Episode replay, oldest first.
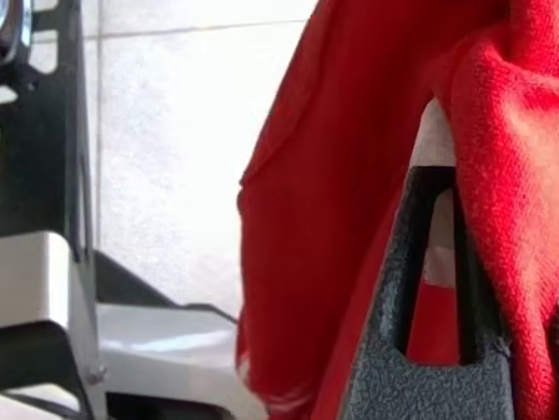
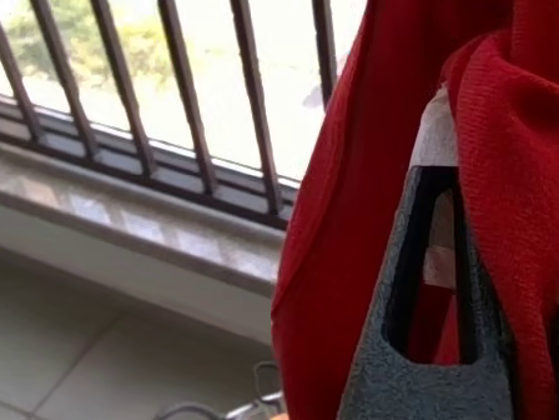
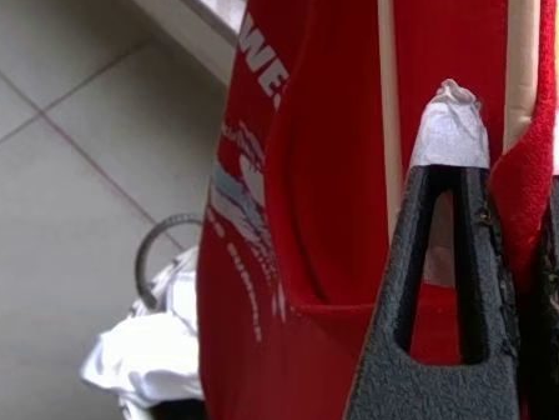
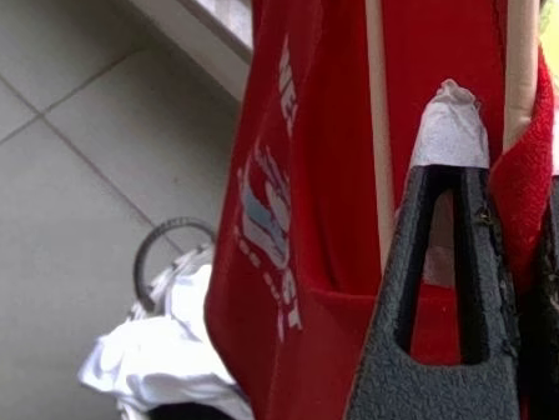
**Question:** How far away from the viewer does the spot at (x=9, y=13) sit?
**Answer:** 160.5 cm

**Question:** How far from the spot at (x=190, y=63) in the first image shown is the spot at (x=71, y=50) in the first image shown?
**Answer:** 68.0 cm

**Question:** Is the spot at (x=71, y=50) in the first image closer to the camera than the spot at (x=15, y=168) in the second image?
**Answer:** Yes

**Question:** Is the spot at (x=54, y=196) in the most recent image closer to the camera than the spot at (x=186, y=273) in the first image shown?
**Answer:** No

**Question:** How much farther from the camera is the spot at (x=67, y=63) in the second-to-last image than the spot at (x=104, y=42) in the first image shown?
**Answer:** 29.7 cm

